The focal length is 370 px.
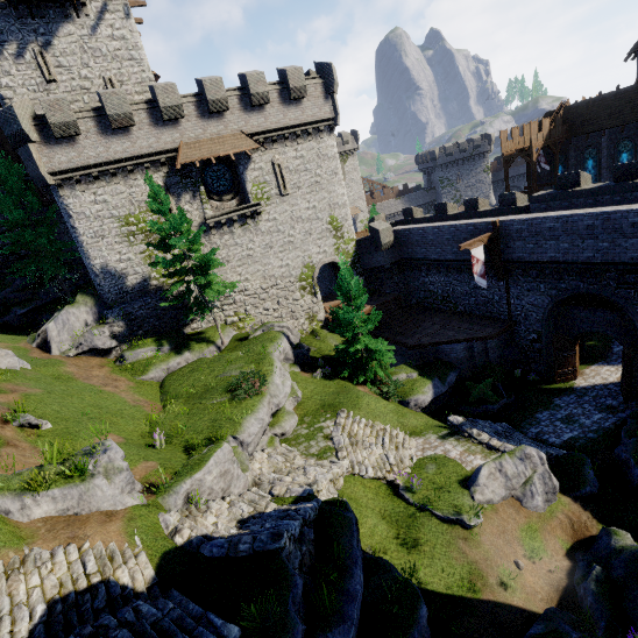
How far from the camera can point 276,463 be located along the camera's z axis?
15.4 meters

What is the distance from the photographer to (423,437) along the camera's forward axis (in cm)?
1914

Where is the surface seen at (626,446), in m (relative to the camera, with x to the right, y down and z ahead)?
(14.20, 5.92, 17.96)

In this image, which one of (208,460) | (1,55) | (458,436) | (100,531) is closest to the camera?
(100,531)

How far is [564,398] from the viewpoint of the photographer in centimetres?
2365

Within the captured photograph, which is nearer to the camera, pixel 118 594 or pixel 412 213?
pixel 118 594

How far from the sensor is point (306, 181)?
2856 centimetres

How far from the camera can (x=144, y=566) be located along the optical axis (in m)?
8.11

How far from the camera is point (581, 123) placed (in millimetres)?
40835

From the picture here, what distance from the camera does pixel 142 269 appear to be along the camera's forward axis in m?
23.5

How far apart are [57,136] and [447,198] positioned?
227 feet

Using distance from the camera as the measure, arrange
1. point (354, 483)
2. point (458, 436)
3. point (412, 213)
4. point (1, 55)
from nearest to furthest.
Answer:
point (354, 483)
point (458, 436)
point (1, 55)
point (412, 213)

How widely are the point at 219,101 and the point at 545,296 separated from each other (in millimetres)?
23845

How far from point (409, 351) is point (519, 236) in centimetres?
1023

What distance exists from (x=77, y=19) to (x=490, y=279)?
32813 mm

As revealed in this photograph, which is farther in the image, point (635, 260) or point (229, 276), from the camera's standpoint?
point (229, 276)

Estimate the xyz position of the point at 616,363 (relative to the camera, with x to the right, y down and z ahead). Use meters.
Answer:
(19.71, 3.01, 25.92)

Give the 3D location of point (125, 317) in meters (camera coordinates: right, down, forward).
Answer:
(-12.21, -0.10, 22.74)

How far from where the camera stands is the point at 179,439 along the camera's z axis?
49.0 ft

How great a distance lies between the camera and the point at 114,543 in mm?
8389

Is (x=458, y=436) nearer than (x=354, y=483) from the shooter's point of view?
No

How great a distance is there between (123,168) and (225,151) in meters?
6.28

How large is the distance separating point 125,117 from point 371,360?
67.2 ft
